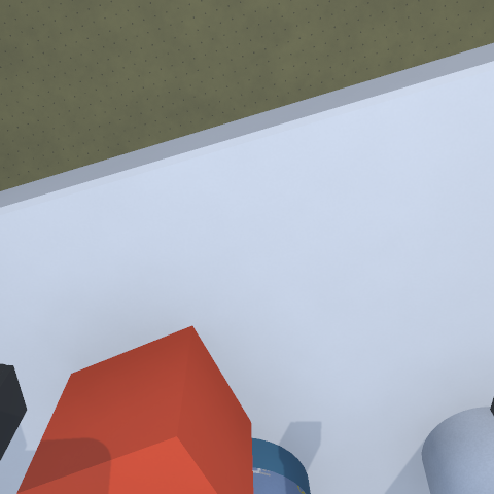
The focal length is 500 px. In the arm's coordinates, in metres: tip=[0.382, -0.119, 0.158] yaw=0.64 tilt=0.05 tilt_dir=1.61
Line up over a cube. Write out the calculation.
Cube: at (146, 427)
Spot straight below the gripper: (249, 242)
Error right in the picture ≈ -0.032 m
Error up in the picture ≈ -0.038 m
Picture right, in the arm's axes = (cos(yaw), sin(yaw)) = (cos(0.64), sin(0.64)) = (0.802, 0.597)
Picture up, in the arm's axes = (-sin(yaw), cos(yaw)) = (-0.597, 0.802)
Move = error right × picture right + error up × picture up = -0.032 × (0.802, 0.597) + (-0.038) × (-0.597, 0.802) = (-0.003, -0.050) m
Target = tip + move = (0.382, -0.119) + (-0.003, -0.050) = (0.379, -0.169) m
Distance to move = √((-0.003)² + (-0.050)²) = 0.050 m
Already lined up (within 0.02 m)? 0.050 ≥ 0.02, so no
